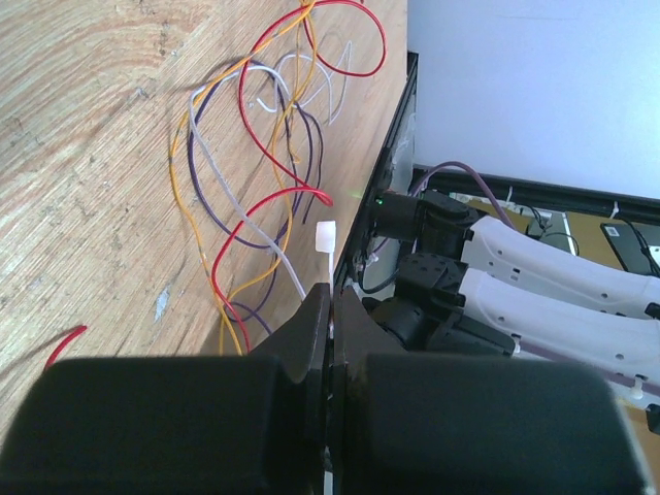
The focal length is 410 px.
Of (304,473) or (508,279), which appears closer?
(304,473)

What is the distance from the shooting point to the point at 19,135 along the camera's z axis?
119 mm

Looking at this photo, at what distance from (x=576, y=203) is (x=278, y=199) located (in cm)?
73.9

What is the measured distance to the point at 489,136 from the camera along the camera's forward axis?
764 mm

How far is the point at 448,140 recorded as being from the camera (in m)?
0.803

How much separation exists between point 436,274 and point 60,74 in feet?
1.085

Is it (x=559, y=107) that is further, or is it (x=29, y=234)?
(x=559, y=107)

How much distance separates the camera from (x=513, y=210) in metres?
0.875

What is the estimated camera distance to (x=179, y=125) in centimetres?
18.3

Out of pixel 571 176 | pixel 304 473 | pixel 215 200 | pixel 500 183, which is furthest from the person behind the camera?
pixel 500 183

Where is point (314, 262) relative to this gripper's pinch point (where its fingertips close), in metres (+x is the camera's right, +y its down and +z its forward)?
(-0.010, -0.004, 0.252)

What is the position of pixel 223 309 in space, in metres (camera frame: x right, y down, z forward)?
(-0.067, 0.038, 0.252)

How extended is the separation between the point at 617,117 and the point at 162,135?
74.8 cm

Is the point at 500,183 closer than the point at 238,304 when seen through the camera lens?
No

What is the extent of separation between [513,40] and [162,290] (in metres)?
0.660

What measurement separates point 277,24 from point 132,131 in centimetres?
13.1

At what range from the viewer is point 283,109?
0.274 m

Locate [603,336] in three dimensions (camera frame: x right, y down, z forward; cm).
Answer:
(22.5, 7.2, 32.9)

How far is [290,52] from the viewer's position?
0.874ft

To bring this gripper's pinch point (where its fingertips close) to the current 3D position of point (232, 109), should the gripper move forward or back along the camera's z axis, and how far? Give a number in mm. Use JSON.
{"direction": "forward", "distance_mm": 69}

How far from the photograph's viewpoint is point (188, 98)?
0.603 feet

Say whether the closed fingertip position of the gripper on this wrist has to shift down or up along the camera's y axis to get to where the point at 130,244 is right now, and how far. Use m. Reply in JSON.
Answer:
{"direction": "up", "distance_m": 0.020}

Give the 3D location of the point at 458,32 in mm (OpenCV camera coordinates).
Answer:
(205, -345, 640)

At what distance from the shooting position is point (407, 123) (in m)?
0.717

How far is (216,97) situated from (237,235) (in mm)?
83

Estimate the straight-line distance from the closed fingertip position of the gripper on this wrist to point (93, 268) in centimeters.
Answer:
8.5

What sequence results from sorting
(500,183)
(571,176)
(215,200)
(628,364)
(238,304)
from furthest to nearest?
(500,183) > (571,176) > (628,364) > (238,304) > (215,200)
